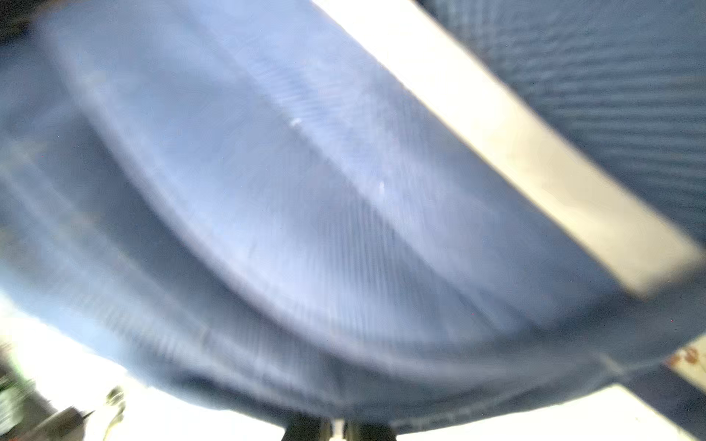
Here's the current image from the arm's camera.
Give the depth of the spot at (x=361, y=409) relative to the camera.
Answer:
roughly 6.8 cm
is the spot at (x=67, y=387) further away than 12 cm from cam
(yes/no)
Answer:
yes
Distance of the spot at (x=53, y=361) from the lens?
Answer:
roughly 25.4 cm
Checking: how far is the spot at (x=315, y=22) from my camera right now?
Answer:
roughly 5.5 cm
